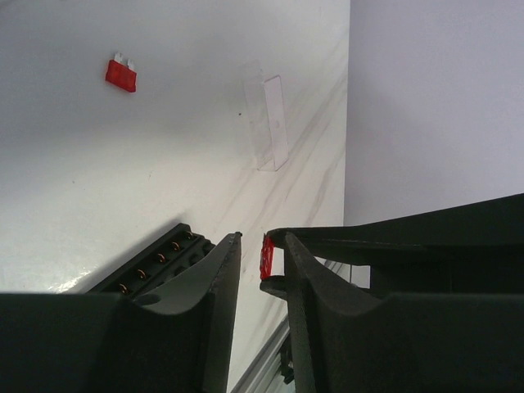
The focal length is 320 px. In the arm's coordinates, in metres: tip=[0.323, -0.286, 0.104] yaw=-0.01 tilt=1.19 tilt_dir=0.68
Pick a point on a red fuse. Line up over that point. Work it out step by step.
Red fuse: pixel (120, 75)
Going straight down, the gripper lands at: (110, 210)
Offset right in the image ≈ 0.015 m
Offset up in the image ≈ 0.078 m
Image right, in the arm's axes = (cos(yaw), sin(yaw)) = (cos(-0.01), sin(-0.01)) = (1.000, -0.010)
Image up, in the arm's axes = (-sin(yaw), cos(yaw)) = (0.010, 1.000)
Move = offset right × image right + offset up × image up = 0.015 × (1.000, -0.010) + 0.078 × (0.010, 1.000) = (0.016, 0.078) m
Target = tip + move = (0.323, -0.286) + (0.016, 0.078) = (0.339, -0.208) m
Length of the move = √(0.016² + 0.078²) = 0.080 m
Lined up before the move (within 0.02 m)? 0.080 ≥ 0.02, so no
